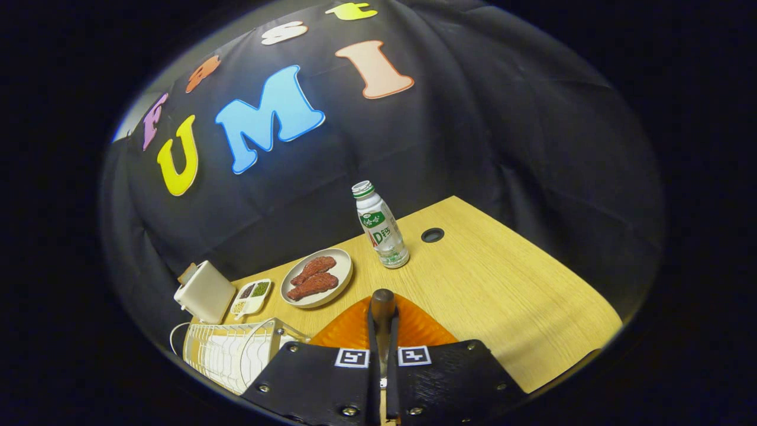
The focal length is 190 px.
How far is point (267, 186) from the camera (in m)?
0.503
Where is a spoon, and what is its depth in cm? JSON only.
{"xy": [382, 305], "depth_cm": 10.4}
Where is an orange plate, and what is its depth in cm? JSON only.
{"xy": [414, 328], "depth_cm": 9.4}
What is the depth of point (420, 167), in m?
0.556
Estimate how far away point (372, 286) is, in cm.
35.1
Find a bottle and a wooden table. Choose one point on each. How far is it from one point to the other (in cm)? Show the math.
Bottle: pixel (380, 225), depth ≈ 33.1 cm
Wooden table: pixel (502, 284), depth ≈ 23.7 cm
Difference across the image ≈ 21.0 cm
Depth difference = 33.1 - 23.7 = 9.4 cm
Straight-line distance = √(difference across the image² + depth difference²) = √(21.0² + 9.4²) = 23.0 cm
